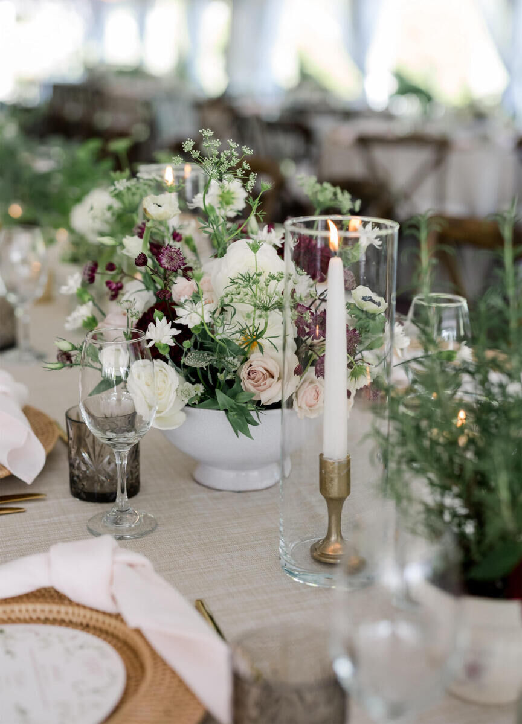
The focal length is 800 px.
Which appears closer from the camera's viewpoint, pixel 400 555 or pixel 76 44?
pixel 400 555

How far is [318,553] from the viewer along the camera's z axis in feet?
2.23

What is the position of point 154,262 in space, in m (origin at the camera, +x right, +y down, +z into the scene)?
(-0.11, -0.10, 0.84)

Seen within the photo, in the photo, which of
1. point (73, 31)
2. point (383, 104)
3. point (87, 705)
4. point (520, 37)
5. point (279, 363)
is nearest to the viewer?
point (87, 705)

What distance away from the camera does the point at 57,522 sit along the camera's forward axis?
0.77m

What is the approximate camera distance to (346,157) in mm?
4914

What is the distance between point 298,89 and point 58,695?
1065 centimetres

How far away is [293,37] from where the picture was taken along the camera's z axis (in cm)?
1156

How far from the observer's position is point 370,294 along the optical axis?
25.9 inches

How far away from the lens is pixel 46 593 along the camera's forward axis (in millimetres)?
608

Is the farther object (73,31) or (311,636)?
(73,31)

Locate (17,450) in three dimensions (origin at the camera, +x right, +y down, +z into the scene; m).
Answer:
(-0.26, 0.09, 0.84)

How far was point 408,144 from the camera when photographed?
14.3 feet

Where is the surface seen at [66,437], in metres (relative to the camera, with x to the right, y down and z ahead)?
(-0.24, 0.09, 0.98)

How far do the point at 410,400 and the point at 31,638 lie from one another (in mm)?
330

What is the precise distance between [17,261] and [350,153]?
12.6ft

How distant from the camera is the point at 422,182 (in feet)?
14.4

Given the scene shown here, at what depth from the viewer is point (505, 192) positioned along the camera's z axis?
421 centimetres

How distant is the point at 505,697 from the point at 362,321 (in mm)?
303

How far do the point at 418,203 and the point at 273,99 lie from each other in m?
6.90

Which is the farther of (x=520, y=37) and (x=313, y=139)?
(x=520, y=37)

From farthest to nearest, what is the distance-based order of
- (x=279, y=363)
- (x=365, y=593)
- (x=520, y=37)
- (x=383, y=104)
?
(x=383, y=104) → (x=520, y=37) → (x=279, y=363) → (x=365, y=593)

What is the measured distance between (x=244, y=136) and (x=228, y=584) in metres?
6.19
